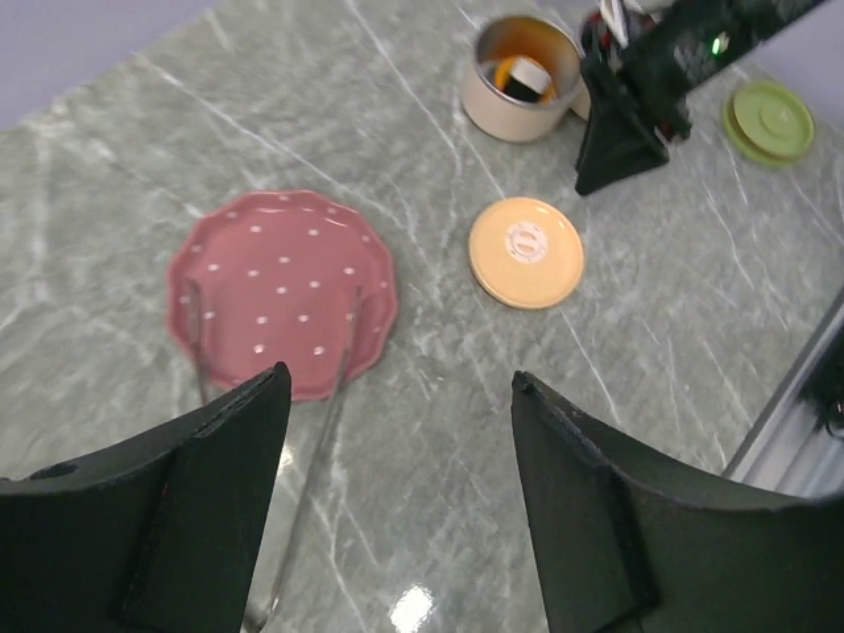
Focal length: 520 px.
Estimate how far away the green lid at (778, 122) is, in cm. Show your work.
Physical span ~ 10.6 cm
Edge pixels: (738, 89), (809, 147)
Apparent span = sqrt((809 - 738)**2 + (147 - 89)**2) = 92 px
Depth = focal length * physical span / apparent span = 520 * 10.6 / 92 = 59.9 cm
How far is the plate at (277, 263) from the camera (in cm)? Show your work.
Physical span ~ 19.2 cm
Edge pixels: (169, 295), (396, 295)
Apparent span = 396 - 169 = 227 px
Depth = focal length * physical span / apparent span = 520 * 19.2 / 227 = 44.0 cm
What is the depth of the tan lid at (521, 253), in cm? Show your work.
Physical span ~ 11.5 cm
Edge pixels: (470, 253), (583, 253)
Apparent span = 583 - 470 = 113 px
Depth = focal length * physical span / apparent span = 520 * 11.5 / 113 = 52.9 cm
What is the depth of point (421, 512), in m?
0.432
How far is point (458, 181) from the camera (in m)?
0.530
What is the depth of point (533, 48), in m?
0.549
